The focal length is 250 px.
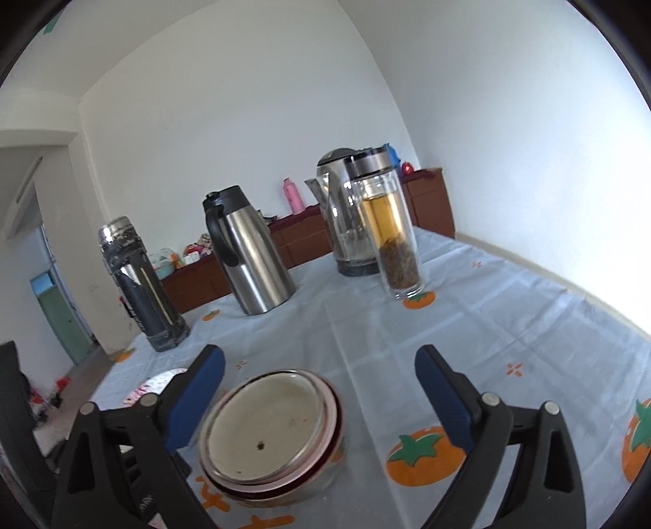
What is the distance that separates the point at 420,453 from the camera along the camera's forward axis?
14.7 cm

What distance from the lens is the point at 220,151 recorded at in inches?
85.00

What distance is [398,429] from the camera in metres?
0.177

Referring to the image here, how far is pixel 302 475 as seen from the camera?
110mm

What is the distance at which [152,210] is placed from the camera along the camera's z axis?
7.448 feet

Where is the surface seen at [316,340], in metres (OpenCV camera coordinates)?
(-0.002, 0.088, 0.345)

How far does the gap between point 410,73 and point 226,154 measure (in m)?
1.959

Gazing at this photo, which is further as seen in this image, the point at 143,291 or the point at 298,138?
the point at 298,138

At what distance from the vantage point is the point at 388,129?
221.5cm

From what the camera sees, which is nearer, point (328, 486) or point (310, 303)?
point (328, 486)

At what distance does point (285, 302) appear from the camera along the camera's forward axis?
49.8 centimetres

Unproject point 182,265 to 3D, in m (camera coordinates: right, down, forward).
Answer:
(-1.447, -0.137, 2.378)

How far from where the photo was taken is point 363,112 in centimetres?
213.8

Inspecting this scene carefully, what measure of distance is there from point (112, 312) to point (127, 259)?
131.36 inches

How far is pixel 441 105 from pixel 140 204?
3.177 metres

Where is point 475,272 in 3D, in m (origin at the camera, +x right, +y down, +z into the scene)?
(0.246, -0.009, 0.336)

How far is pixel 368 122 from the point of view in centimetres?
218.2

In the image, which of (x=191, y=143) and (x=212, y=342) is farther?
(x=191, y=143)

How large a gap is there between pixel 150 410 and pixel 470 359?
0.853 ft

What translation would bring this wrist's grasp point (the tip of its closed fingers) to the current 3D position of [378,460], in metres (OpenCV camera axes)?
(0.047, 0.108, 0.027)

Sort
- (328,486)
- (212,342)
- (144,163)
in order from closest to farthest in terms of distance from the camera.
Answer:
(328,486) < (212,342) < (144,163)

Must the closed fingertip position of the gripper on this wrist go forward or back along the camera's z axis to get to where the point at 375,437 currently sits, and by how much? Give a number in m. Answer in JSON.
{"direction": "forward", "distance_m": 0.049}

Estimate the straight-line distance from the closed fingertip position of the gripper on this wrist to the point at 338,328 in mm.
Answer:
228

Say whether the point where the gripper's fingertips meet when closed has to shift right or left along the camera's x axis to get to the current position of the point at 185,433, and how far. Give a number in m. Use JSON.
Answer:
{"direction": "left", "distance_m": 0.054}

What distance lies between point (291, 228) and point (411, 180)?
118.0 cm

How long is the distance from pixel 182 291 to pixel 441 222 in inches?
103.33

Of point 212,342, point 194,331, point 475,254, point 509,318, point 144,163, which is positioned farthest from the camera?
point 144,163
